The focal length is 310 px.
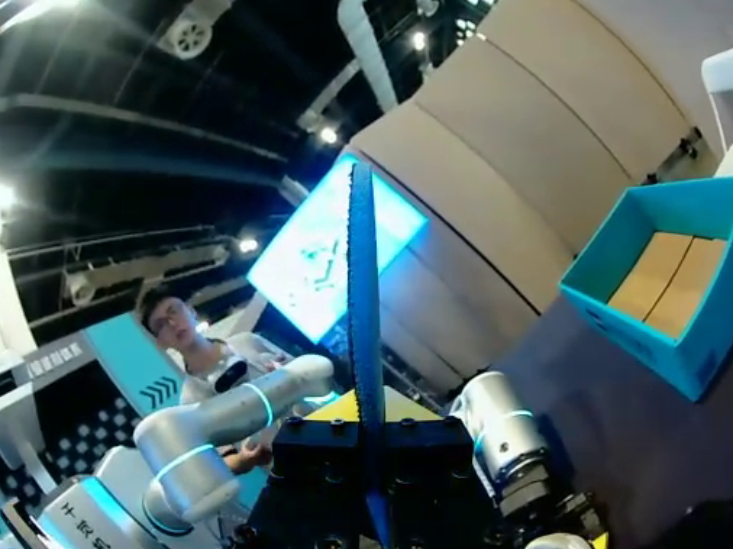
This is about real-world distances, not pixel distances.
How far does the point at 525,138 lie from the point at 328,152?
5047 millimetres

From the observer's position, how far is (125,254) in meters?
4.270

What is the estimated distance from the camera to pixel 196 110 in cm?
389.4

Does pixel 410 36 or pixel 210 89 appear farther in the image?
pixel 410 36

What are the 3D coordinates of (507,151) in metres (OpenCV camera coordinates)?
(1.006, -0.886, 1.895)

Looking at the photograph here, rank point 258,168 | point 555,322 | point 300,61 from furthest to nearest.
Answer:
point 258,168, point 300,61, point 555,322

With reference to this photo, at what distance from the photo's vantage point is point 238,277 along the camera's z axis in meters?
6.567

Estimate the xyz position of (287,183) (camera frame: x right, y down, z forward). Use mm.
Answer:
(-1712, -1972, 6257)

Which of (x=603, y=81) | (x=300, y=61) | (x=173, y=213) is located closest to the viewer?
(x=603, y=81)

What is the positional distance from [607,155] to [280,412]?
2.543 meters

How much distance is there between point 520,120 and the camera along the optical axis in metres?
1.798

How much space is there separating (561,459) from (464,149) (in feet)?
6.629

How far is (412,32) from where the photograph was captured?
452.2 cm

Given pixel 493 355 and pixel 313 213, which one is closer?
pixel 313 213

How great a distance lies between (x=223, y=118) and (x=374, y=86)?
295.2cm

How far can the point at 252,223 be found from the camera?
6.325 m

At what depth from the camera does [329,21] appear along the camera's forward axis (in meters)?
3.918

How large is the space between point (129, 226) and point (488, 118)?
550.7 cm

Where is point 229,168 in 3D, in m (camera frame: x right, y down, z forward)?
(-2.607, -2.007, 5.149)

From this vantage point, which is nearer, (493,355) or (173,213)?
(493,355)

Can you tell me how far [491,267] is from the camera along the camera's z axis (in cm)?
180.2

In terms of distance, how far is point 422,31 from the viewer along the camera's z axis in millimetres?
4452

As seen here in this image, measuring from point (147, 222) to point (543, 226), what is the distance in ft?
19.102
